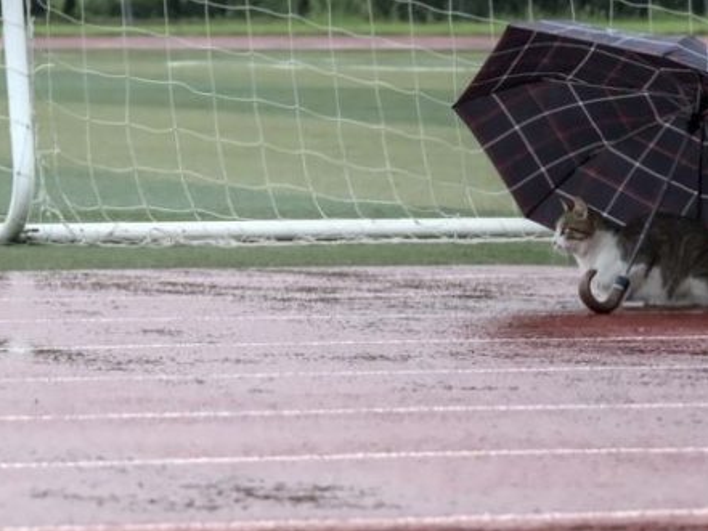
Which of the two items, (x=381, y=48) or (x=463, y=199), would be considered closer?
(x=463, y=199)

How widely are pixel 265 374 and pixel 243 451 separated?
8.72ft

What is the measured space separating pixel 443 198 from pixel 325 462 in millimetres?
17575

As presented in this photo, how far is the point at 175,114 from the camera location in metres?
45.8

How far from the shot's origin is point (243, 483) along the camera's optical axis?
40.9 feet

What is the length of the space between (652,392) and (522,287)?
5.58m

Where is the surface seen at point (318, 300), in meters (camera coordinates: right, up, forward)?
(-0.13, -0.13, 20.10)

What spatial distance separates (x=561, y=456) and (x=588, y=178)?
571 cm

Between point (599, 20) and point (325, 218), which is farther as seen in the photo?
point (599, 20)

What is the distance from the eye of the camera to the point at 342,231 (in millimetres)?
24281

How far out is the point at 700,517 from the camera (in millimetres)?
11589

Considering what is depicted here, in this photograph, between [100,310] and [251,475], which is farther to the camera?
[100,310]

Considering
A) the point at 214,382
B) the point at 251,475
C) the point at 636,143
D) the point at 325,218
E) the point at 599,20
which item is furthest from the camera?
the point at 599,20

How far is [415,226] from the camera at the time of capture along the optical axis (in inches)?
968

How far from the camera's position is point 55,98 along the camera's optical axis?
48.2 meters

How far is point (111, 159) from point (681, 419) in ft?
69.9

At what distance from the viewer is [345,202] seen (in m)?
29.3

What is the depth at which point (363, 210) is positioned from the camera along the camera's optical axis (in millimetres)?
28687

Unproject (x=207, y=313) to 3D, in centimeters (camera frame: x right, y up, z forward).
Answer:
(-52, -17, 1917)

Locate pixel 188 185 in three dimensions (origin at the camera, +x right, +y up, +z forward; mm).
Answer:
(-974, 473, 31538)

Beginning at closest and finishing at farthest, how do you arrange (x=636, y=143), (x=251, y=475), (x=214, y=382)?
1. (x=251, y=475)
2. (x=214, y=382)
3. (x=636, y=143)

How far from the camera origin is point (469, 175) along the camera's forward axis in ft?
111

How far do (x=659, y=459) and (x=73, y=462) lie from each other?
145 cm
